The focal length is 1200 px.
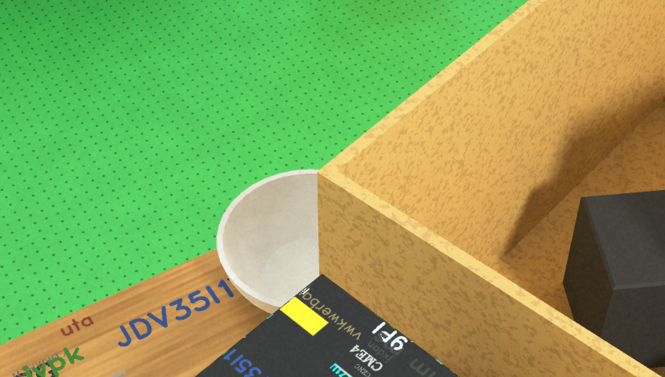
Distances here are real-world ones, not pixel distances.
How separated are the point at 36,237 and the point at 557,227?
1.09 m

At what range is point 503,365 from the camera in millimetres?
428

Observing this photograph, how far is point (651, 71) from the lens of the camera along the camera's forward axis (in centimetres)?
66.4

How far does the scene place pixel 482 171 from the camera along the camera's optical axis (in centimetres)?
54.8

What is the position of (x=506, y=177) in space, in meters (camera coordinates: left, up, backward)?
(-0.083, 0.005, -0.575)

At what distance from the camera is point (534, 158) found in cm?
59.1

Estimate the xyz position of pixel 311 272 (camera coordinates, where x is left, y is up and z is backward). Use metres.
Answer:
(0.011, -0.043, -0.621)

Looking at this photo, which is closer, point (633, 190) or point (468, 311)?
point (468, 311)

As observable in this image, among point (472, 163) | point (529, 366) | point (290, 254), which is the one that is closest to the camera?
point (529, 366)

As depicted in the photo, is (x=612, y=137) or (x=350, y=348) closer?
(x=350, y=348)

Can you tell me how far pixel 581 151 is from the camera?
64.1 centimetres

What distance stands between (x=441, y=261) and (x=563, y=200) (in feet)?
0.84

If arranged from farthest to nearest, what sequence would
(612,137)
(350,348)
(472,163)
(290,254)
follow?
(612,137), (290,254), (472,163), (350,348)

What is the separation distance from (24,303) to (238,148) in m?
0.38

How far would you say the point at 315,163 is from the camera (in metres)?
1.69

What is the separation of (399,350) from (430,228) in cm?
18.8

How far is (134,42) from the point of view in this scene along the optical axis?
73.67 inches

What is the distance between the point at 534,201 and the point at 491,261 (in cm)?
3.9

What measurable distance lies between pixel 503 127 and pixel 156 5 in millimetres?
1464

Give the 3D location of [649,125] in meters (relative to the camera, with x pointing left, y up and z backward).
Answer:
(-0.183, 0.036, -0.696)

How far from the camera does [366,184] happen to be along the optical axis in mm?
464

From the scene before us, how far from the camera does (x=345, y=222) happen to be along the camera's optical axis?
44.6 centimetres
